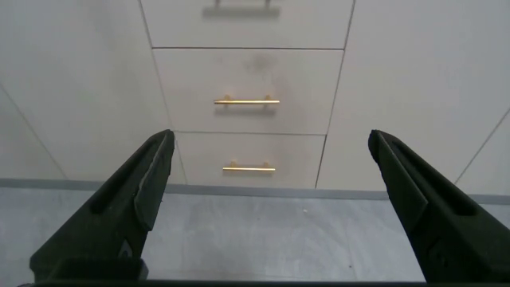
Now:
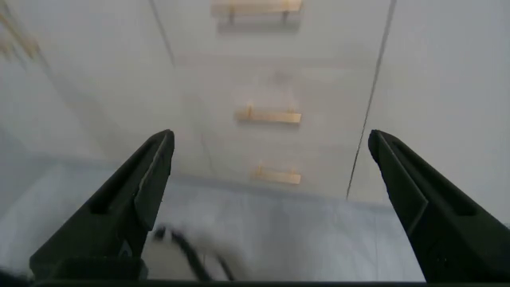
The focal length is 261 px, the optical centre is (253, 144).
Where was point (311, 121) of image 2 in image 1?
[285, 107]
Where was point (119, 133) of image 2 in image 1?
[73, 138]
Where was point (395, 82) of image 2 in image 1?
[356, 66]
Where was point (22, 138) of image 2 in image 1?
out of view
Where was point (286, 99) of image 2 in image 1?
[264, 85]
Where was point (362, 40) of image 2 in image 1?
[331, 28]
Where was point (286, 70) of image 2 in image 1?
[265, 56]
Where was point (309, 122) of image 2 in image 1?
[284, 108]
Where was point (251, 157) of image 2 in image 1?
[225, 152]
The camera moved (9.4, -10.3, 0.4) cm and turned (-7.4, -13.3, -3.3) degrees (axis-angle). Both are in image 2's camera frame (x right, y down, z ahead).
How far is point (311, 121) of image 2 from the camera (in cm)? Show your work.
Same point in image 1: (285, 107)
Lens distortion: small
With the camera's turn undone = (285, 107) rotated by (7.4, 13.3, 3.3) degrees = (355, 72)
Disparity in y = 72 - 121 = -49 px
Pixels from centre = 72 - 144 = -72 px
Depth = (focal length · move down - pixels from centre · move ahead) / disparity = (261 · (-10.3) - (-72) · 0.4) / (-49) = (-2688.3 - (-28.8)) / (-49) = -2659.5 / (-49) = 54.3 cm
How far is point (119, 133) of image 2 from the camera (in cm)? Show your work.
Same point in image 1: (73, 138)
Lens distortion: small
With the camera's turn undone = (73, 138) rotated by (7.4, 13.3, 3.3) degrees = (151, 99)
Disparity in y = 99 - 133 = -34 px
Pixels from centre = 99 - 144 = -45 px
Depth = (focal length · move down - pixels from centre · move ahead) / disparity = (261 · (-10.3) - (-45) · 0.4) / (-34) = (-2688.3 - (-18)) / (-34) = -2670.3 / (-34) = 78.5 cm
